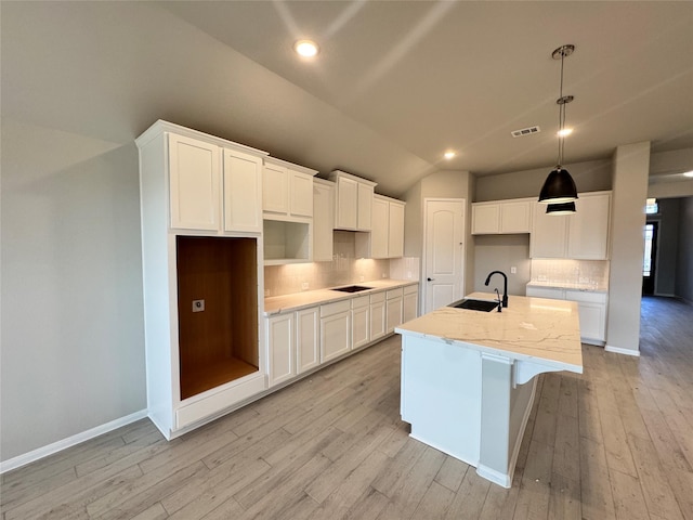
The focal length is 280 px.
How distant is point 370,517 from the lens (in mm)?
1577

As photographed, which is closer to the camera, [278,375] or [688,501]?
[688,501]

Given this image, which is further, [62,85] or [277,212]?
[277,212]

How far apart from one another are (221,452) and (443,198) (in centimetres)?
475

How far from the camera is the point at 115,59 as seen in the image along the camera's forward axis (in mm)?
1806

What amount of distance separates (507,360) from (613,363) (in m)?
3.16

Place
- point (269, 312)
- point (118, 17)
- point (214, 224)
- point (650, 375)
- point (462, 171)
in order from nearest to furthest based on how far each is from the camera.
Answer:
point (118, 17)
point (214, 224)
point (269, 312)
point (650, 375)
point (462, 171)

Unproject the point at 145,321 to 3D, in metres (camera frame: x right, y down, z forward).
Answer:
(-1.74, 0.53, 2.46)

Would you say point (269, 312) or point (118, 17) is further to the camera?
point (269, 312)

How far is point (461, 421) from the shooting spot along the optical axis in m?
1.99

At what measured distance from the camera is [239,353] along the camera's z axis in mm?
3045

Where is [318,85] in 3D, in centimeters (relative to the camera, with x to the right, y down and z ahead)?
(-24, -153, 248)

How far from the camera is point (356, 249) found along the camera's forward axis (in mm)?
4727

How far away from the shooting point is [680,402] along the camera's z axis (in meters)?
2.70

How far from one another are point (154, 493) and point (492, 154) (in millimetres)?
5112

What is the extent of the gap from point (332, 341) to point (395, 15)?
3.07 m

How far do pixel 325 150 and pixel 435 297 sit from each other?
324 centimetres

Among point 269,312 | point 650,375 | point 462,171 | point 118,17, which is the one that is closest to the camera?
point 118,17

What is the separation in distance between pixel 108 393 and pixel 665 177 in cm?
755

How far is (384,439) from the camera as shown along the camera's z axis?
223cm

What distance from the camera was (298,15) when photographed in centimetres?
173

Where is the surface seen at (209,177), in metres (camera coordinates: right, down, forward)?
(-1.10, -0.66, 2.27)

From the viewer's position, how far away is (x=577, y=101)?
8.91 ft
